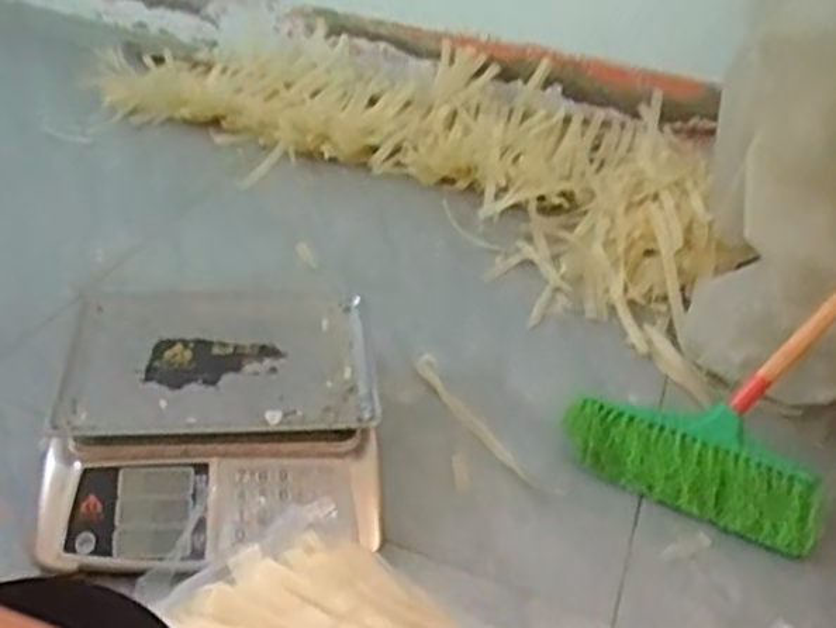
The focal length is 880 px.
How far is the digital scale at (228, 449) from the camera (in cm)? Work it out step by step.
Opposite edges: (46, 447), (378, 444)
Actual size ≈ 37.6 cm
Apparent size = sqrt((378 - 46)^2 + (447 - 444)^2) = 332 px
Depth = focal length * actual size / apparent size = 880 * 37.6 / 332 = 99.7 cm
